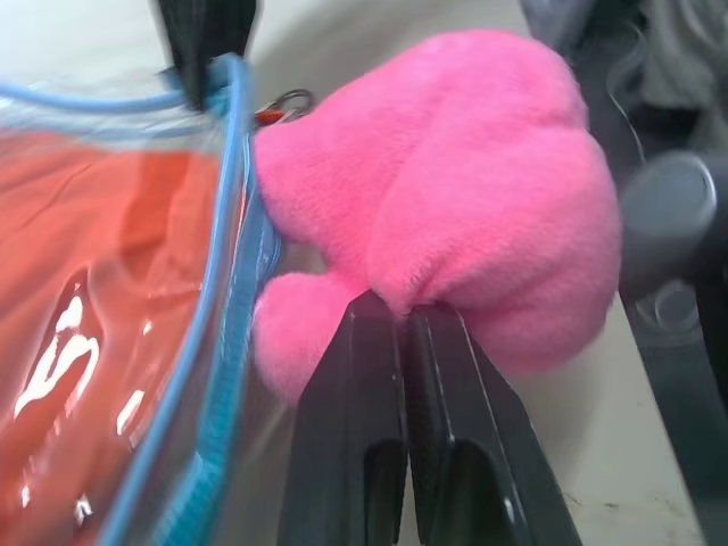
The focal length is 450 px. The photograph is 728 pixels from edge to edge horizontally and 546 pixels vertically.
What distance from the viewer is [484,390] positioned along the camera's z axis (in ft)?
0.214

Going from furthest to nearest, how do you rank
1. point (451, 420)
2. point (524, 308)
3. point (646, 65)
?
point (646, 65) > point (524, 308) > point (451, 420)

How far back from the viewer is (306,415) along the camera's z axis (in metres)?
0.061

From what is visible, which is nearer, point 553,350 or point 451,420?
point 451,420

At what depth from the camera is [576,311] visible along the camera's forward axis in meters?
0.084

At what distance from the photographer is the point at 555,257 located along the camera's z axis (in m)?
0.079

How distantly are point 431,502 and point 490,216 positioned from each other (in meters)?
0.048

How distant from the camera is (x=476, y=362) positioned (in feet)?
0.226

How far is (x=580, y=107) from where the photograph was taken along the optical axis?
95 millimetres

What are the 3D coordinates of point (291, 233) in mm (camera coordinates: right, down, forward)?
(-19, -11, 120)

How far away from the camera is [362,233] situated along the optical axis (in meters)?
0.104

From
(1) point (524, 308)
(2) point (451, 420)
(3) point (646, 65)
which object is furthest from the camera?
(3) point (646, 65)

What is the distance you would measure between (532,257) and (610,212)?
0.065ft

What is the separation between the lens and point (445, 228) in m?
0.081

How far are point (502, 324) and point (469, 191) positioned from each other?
2.6cm

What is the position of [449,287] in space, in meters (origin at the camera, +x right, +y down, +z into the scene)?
(0.015, 0.002, 0.079)

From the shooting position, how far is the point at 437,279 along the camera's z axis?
0.080 m

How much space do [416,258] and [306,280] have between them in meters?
0.035

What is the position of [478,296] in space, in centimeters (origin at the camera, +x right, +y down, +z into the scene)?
(2.1, 0.4, 8.1)

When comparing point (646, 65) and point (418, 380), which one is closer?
point (418, 380)

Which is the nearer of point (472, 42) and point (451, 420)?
point (451, 420)

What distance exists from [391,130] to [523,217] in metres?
0.039
